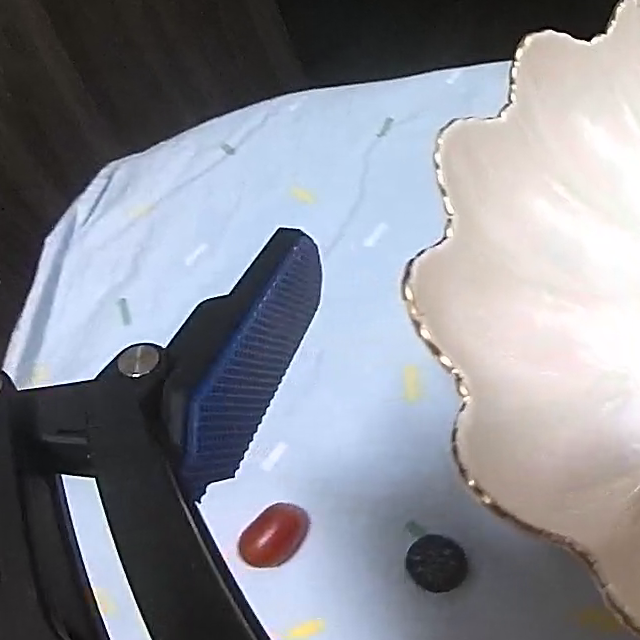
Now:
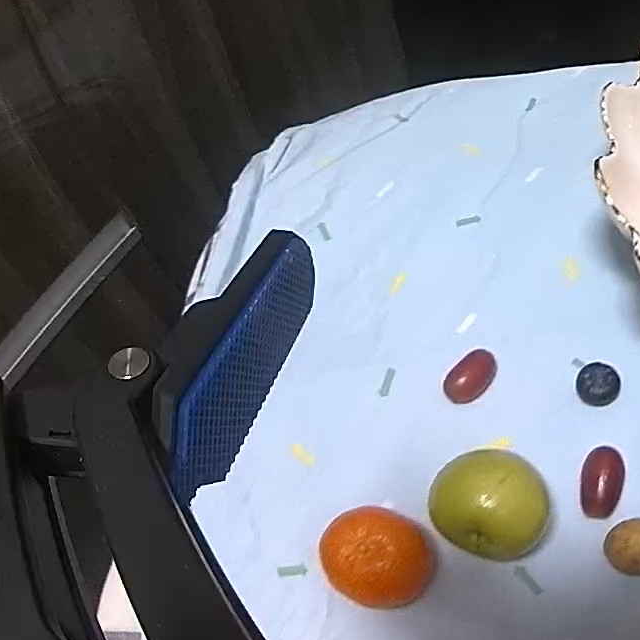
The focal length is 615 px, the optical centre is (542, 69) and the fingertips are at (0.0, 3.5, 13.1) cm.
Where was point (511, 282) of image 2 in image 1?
[334, 397]
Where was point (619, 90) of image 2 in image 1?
[469, 128]
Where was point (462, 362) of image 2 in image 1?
[262, 517]
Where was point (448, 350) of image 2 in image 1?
[250, 495]
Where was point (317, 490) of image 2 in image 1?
[127, 635]
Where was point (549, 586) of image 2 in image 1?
out of view
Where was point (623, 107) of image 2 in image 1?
[475, 152]
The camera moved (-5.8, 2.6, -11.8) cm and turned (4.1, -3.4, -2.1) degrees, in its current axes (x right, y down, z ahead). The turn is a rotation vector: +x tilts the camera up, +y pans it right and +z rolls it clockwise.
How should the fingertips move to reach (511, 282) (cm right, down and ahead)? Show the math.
Same point in image 1: (334, 397)
Lens distortion: too large to triangulate
Estimated depth ≈ 31.9 cm
Right of the camera ≈ -1.7 cm
Down from the camera ≈ 11.5 cm
Offset = (right, down, depth) - fingertips = (-1.7, 11.5, 31.9) - (0.0, 3.5, 13.1) = (-1.7, 8.0, 18.8) cm
Between the fingers? no
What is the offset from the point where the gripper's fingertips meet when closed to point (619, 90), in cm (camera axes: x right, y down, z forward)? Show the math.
Same point in image 1: (469, 128)
Lens distortion: small
With the camera's turn undone = (469, 128) rotated by (-4.1, 3.4, 2.1) degrees = (502, 170)
Parallax in x = 502 - 619 = -117 px
Pixels from centre = 502 - 542 = -40 px
Depth = (focal length * move right - pixels from centre * move ahead) / parallax = (615 * (-5.8) - (-40) * (-11.8)) / (-117) = (-3567 - 472) / (-117) = -4039 / (-117) = 34.5 cm
Right of the camera = (x - centre x) * depth / focal length = (619 - 542) * 34.5 / 615 = 4.3 cm
Down from the camera = (y - centre y) * depth / focal length = (90 - 69) * 34.5 / 615 = 1.2 cm
Offset = (right, down, depth) - fingertips = (4.3, 1.2, 34.5) - (0.0, 3.5, 13.1) = (4.3, -2.3, 21.4) cm
Between the fingers? no
